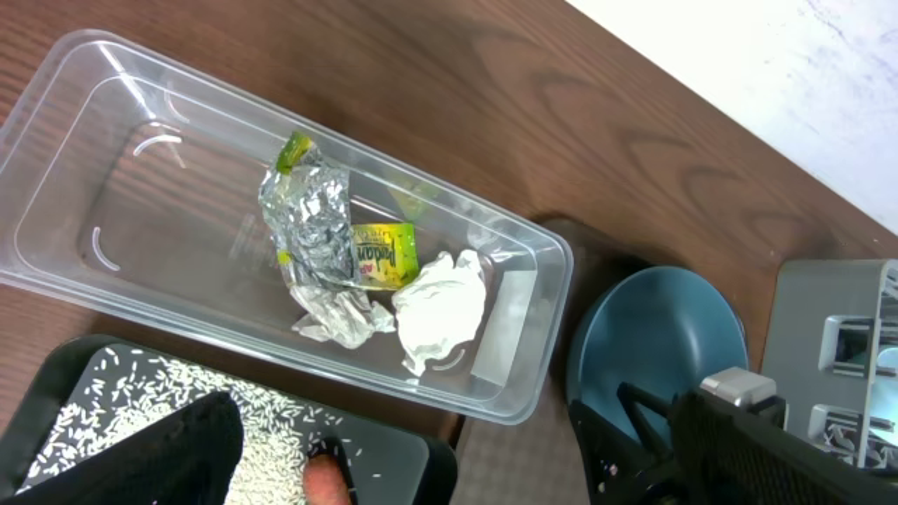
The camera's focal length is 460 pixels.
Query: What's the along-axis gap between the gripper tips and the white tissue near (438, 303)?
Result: 228mm
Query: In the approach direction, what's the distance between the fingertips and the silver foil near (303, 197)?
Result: 190mm
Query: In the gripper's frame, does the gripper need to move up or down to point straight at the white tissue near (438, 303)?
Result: down
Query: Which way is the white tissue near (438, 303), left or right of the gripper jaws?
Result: left
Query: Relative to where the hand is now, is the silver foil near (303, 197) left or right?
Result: left
